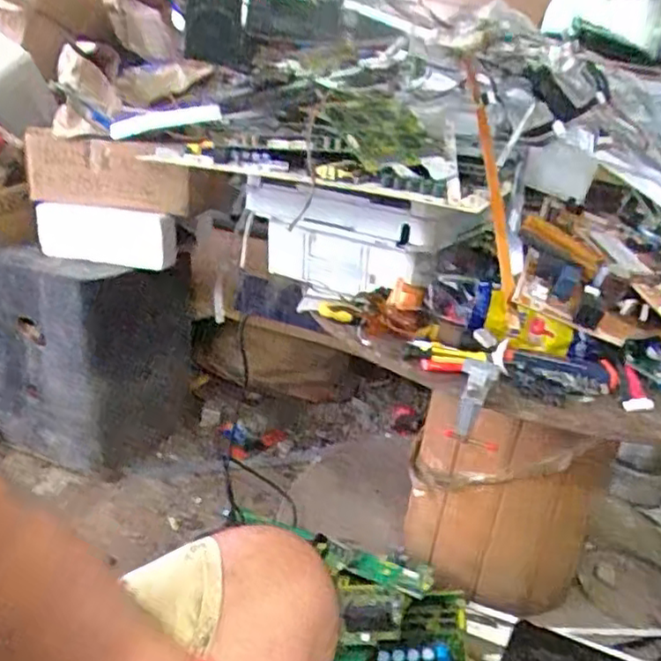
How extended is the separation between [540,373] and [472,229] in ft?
0.723

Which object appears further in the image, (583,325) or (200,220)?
(200,220)

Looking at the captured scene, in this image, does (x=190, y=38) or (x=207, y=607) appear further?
(x=190, y=38)

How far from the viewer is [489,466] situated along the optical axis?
0.916 metres

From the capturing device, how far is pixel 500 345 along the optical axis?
0.724 m

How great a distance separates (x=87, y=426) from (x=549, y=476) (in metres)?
0.801

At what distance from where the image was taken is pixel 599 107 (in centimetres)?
87.5

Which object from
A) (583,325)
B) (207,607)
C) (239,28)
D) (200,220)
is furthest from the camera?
(239,28)

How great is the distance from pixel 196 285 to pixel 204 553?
0.936 m

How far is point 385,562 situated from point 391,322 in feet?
1.381

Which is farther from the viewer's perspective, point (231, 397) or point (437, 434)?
point (231, 397)

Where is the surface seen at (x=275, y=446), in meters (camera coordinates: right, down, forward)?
(-0.118, 0.247, 1.387)

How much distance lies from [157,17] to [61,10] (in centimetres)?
21.8

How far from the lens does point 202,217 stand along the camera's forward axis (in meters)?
1.271

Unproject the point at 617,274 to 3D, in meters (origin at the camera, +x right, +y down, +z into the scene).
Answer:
(0.301, -0.059, 0.681)

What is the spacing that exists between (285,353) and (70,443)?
17.62 inches

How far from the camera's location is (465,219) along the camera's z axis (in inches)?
32.82

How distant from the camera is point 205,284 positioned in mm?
1338

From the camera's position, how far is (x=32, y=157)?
1.141 meters

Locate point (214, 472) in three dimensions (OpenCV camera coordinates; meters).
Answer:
(-0.226, 0.277, 1.266)

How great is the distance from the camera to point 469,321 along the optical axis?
30.06 inches

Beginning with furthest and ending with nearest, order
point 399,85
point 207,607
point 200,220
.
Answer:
point 200,220
point 399,85
point 207,607

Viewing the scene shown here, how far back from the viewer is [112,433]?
1.194 m
